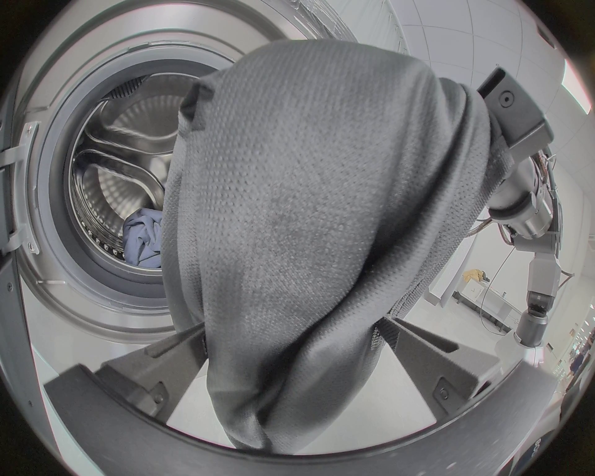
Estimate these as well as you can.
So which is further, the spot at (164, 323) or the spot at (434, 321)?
the spot at (434, 321)

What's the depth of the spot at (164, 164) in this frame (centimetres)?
29.5 centimetres

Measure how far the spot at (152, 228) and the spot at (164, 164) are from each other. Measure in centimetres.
16.2 centimetres

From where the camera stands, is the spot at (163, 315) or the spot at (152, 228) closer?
the spot at (163, 315)

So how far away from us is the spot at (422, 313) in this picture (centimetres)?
106.7 centimetres

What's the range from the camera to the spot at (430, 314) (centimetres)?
107.9 centimetres

